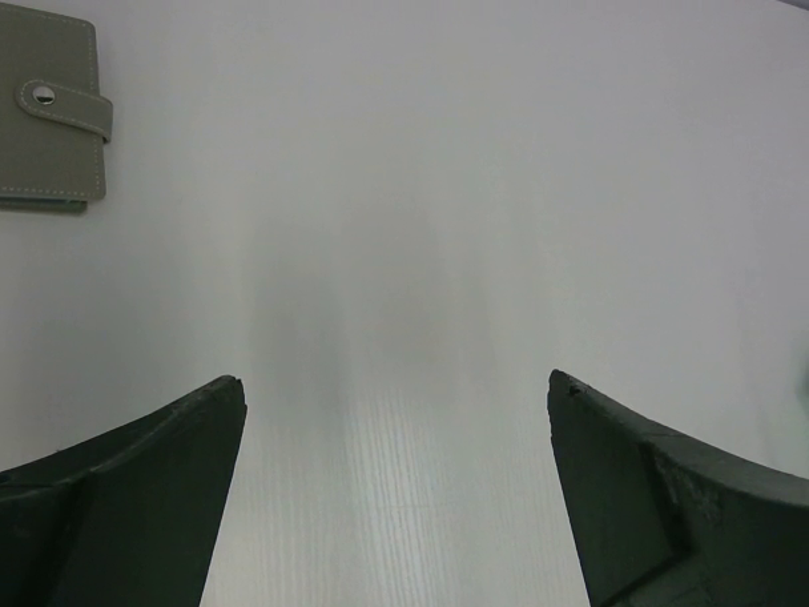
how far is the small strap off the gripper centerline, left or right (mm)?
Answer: left: 171 millimetres
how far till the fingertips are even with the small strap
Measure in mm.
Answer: about 174 millimetres
